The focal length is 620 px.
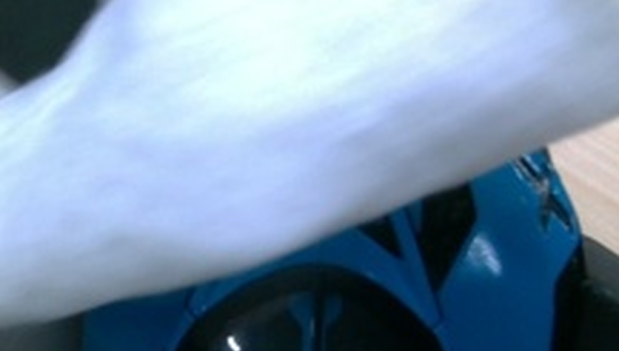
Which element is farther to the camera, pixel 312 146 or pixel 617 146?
pixel 617 146

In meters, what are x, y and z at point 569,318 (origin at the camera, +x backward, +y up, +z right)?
(-0.079, -0.018, 0.032)

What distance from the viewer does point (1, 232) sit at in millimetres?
61

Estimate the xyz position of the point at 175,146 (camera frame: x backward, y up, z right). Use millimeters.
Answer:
(-60, 3, -13)

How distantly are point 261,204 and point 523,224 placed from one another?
0.032 meters

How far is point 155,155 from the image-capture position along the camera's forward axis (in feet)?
0.196

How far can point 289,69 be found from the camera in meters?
0.061

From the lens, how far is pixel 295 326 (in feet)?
0.230

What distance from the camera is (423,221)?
72 mm

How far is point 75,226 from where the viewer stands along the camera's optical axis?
0.197 feet

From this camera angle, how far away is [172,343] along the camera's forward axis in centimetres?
6.8

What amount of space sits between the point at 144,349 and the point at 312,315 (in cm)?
2.0

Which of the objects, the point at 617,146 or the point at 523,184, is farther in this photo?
the point at 617,146

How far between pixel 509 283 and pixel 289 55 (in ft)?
0.120

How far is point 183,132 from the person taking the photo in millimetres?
60

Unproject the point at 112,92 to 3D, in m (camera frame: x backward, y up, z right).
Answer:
(-0.062, 0.008, -0.020)

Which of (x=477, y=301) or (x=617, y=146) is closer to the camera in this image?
(x=477, y=301)

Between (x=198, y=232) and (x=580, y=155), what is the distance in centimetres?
24.0

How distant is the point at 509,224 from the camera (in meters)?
0.074

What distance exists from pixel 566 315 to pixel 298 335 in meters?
0.034

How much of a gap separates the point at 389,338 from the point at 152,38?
1.64 inches
